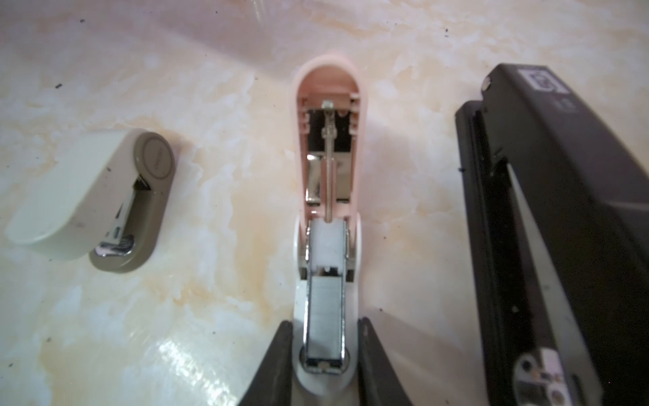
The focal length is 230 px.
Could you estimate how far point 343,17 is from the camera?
7.09 inches

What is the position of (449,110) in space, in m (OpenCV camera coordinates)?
(0.079, -0.054, 0.142)

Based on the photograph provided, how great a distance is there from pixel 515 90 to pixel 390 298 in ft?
0.332

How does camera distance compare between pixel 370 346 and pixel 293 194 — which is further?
pixel 293 194

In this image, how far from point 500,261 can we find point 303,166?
0.093 metres

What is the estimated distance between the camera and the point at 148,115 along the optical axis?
0.492 feet

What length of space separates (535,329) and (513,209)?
1.83 inches

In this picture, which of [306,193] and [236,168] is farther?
[236,168]

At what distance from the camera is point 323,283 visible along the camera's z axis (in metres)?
0.089

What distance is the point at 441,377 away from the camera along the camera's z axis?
0.300 feet

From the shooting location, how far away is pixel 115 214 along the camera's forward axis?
9.8 centimetres

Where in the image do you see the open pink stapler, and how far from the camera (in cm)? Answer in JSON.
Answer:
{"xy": [328, 73], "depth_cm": 6.1}

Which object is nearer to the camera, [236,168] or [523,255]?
[523,255]

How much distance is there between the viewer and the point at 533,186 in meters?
0.084

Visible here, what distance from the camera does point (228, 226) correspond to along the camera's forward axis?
119 millimetres

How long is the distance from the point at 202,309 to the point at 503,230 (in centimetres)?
14.2

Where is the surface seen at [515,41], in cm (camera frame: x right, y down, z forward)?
(13.8, -10.9, 16.3)

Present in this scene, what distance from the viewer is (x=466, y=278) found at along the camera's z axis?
0.344 ft
